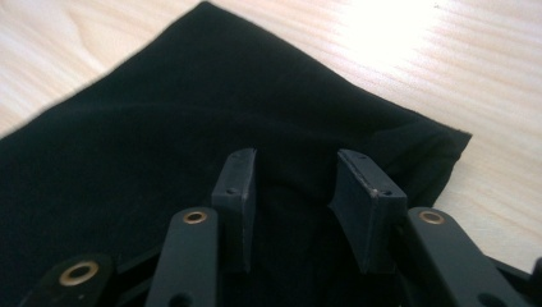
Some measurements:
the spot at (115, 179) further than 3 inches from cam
Yes.

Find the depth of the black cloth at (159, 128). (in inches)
The camera is 5.2 inches from the black cloth at (159, 128).

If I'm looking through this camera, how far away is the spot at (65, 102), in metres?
Depth: 0.153 metres.

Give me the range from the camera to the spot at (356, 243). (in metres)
About 0.081 metres from the camera.

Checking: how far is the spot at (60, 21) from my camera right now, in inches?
7.2 inches or so.

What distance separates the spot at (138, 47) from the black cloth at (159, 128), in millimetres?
They're about 70 millimetres apart.

